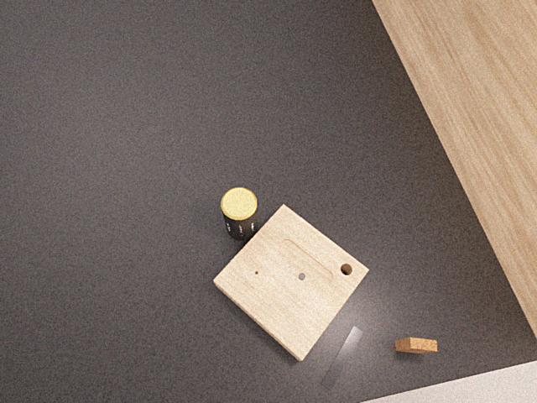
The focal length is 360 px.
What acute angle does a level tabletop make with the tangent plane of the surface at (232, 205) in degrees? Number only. 0
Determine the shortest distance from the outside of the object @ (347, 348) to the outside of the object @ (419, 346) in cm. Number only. 6.1
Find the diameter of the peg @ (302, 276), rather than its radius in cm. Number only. 1.3
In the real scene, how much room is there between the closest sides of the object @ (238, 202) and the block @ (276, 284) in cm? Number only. 1.2
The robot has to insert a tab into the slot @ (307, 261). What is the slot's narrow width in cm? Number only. 2.6
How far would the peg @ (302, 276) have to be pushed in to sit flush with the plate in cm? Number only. 0.7
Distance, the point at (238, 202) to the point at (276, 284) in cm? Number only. 16.7
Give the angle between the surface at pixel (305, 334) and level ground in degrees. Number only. 0
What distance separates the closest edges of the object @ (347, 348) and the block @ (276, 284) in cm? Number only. 4.1
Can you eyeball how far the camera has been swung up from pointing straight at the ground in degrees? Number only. 26
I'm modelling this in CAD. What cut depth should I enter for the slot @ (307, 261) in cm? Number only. 0.6
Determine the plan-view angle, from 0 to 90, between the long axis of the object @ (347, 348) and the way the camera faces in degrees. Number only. 33
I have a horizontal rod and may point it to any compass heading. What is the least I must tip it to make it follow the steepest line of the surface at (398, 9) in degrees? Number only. 90
